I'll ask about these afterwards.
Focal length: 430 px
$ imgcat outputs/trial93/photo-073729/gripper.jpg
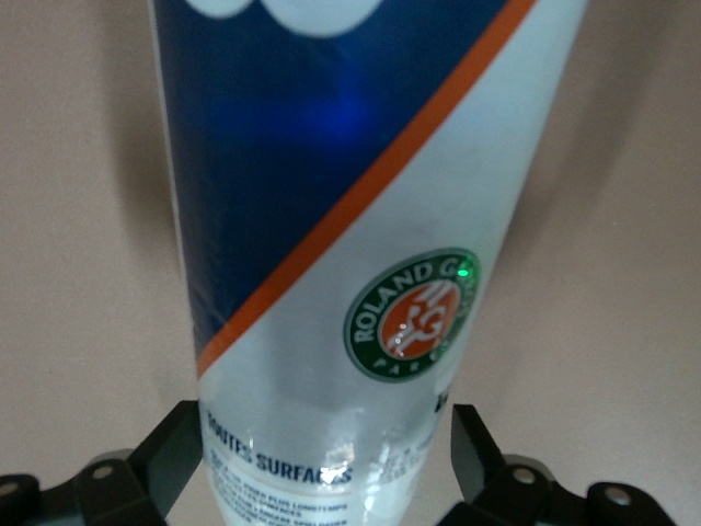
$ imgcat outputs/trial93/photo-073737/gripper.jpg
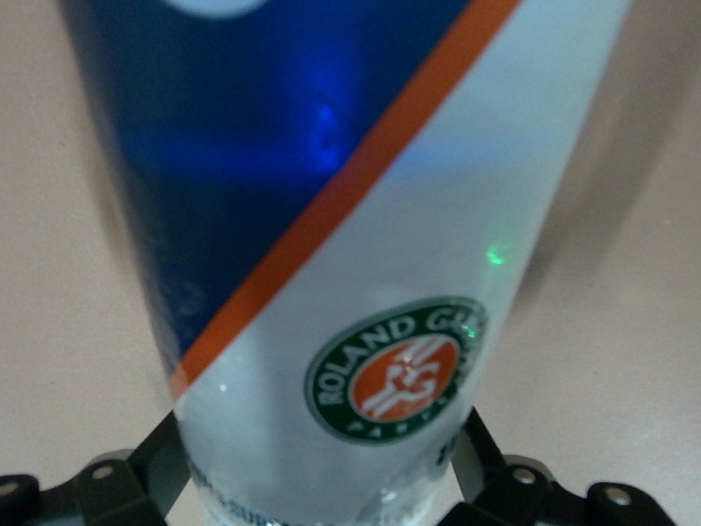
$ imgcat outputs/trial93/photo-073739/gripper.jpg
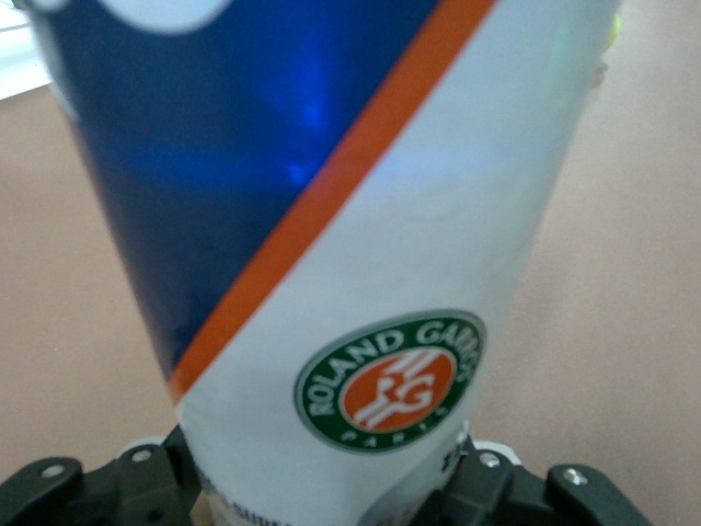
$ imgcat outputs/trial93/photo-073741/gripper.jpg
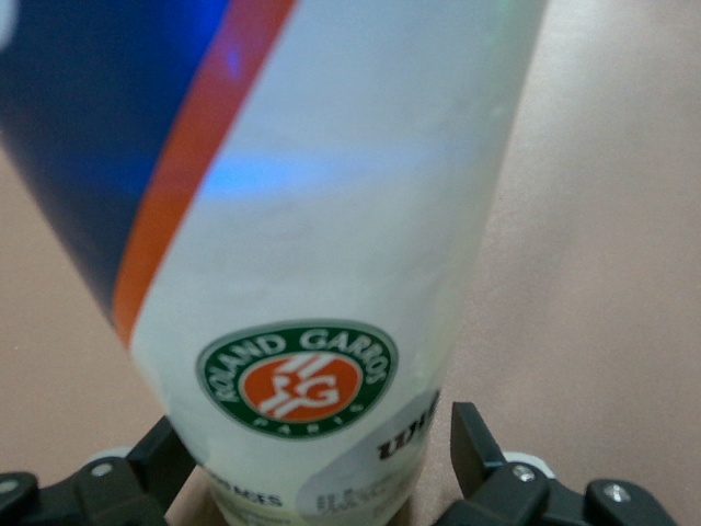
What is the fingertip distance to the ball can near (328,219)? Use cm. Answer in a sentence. The ball can near (328,219) is located 12.8 cm from the end effector's fingertips.
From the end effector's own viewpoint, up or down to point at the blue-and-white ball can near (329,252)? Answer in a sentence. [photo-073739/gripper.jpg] From the wrist cam's viewpoint, getting the tool on the blue-and-white ball can near (329,252) means going up.
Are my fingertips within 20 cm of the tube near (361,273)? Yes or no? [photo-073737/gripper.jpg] Yes
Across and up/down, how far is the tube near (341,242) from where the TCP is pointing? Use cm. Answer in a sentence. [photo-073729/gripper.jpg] Pointing the fingers straight at the tube near (341,242) calls for a shift of 0.9 cm to the right and 7.5 cm up.
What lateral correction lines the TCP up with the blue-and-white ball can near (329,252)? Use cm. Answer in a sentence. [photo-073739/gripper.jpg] Laterally, the blue-and-white ball can near (329,252) lies away from the gripper tips by 0.7 cm to the right.
